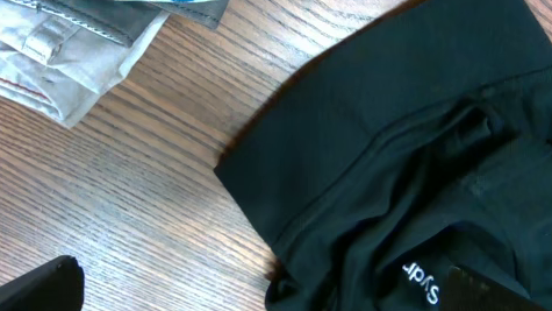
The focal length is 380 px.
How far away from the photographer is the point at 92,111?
199mm

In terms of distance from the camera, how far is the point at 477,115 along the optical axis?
0.206 metres

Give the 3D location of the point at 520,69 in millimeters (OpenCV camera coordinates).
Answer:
(130, -46, 203)

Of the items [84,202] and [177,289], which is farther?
[177,289]

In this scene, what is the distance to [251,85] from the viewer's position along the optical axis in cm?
20.7

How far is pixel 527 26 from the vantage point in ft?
0.653

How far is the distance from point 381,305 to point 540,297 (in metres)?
0.098

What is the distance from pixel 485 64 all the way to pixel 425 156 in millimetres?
58

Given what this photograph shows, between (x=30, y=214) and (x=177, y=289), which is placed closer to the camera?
(x=30, y=214)

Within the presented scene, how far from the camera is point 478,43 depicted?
20.3cm

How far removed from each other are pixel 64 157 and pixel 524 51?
10.05 inches

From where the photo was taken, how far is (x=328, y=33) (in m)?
0.205

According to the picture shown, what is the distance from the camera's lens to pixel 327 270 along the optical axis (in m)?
0.220

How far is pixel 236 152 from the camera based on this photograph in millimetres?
209

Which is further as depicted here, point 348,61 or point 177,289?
point 177,289

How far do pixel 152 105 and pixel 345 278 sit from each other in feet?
0.471

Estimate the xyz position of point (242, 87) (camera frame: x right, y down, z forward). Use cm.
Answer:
(-1.9, -3.7, 20.7)

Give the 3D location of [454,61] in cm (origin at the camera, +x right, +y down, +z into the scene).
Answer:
(9.7, -5.1, 20.6)

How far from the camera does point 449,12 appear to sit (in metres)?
0.200

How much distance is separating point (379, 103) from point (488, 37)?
66mm

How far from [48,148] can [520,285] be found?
27.6 centimetres
